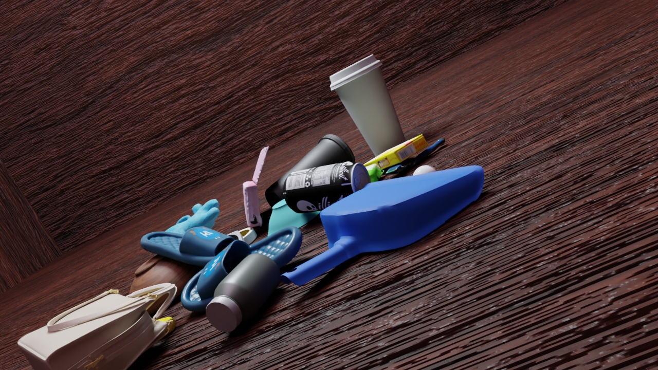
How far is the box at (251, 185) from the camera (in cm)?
107.9
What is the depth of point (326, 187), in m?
0.810
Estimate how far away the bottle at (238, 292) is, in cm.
60.2
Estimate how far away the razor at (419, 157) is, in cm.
90.7
